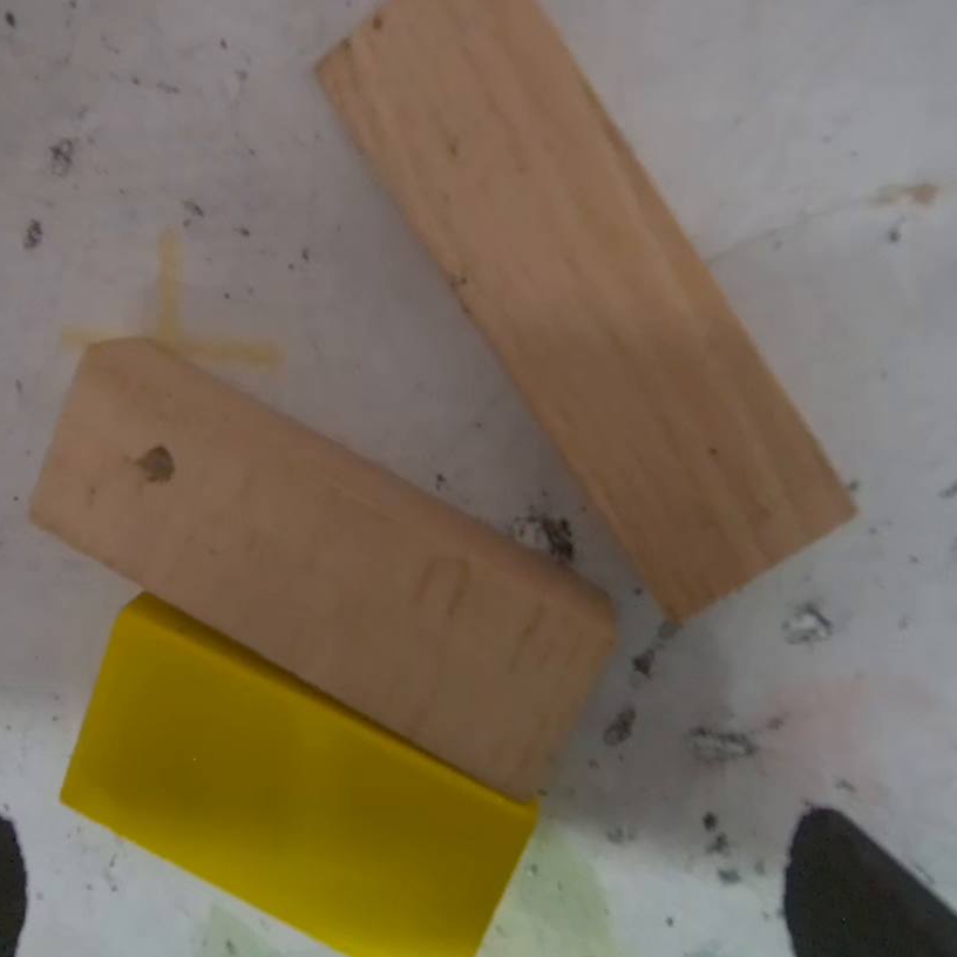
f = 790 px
I need the width of the yellow block.
(1) 30 mm
(2) 18 mm
(1) 30 mm
Figure out the length of the yellow block.
(1) 60 mm
(2) 36 mm
(3) 21 mm
(1) 60 mm
Camera-to-tan plank near (441,628) range?
(1) 100 mm
(2) 50 mm
(3) 25 mm
(1) 100 mm
